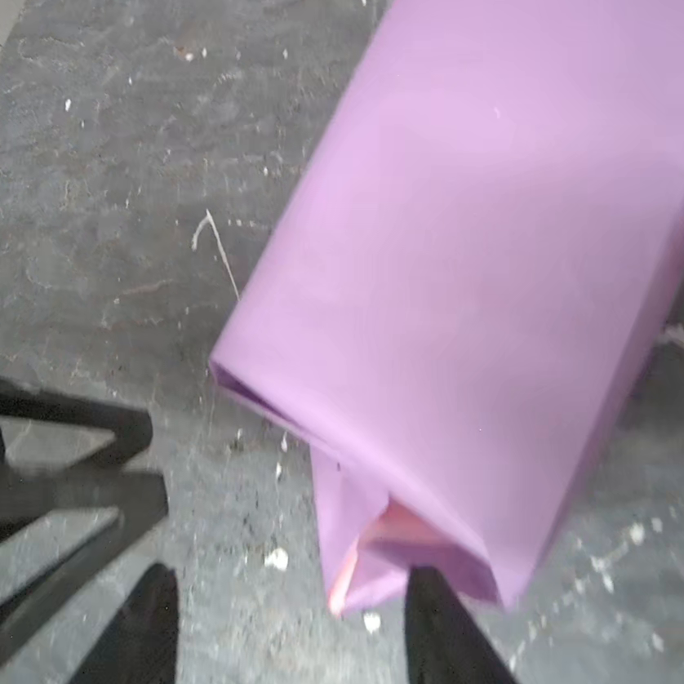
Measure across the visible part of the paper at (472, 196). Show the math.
True span ~ 13.4 cm
Endpoints: (330, 124), (672, 299)
Span in pixels = sqrt((672 - 330)**2 + (299 - 124)**2) = 384 px
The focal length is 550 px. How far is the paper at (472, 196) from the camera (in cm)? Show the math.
Depth = focal length * true span / span in pixels = 550 * 13.4 / 384 = 19.2 cm
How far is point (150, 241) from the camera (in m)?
0.373
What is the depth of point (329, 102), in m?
0.334
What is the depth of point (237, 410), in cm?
30.3
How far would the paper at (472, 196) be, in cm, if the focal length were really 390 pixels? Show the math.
Depth = focal length * true span / span in pixels = 390 * 13.4 / 384 = 13.6 cm
